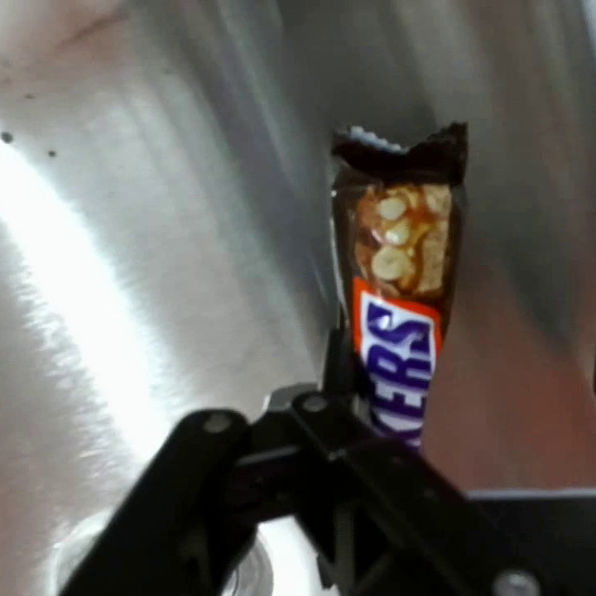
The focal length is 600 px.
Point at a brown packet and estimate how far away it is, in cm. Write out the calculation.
Location: (398, 183)
Edges: (338, 284), (453, 284)
Span in pixels = 453 - 338 = 115 px
True span ≈ 2.7 cm
Depth = focal length * true span / span in pixels = 600 * 2.7 / 115 = 14.1 cm
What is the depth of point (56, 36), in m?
0.14
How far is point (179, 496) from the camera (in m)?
0.09
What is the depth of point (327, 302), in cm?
16.4
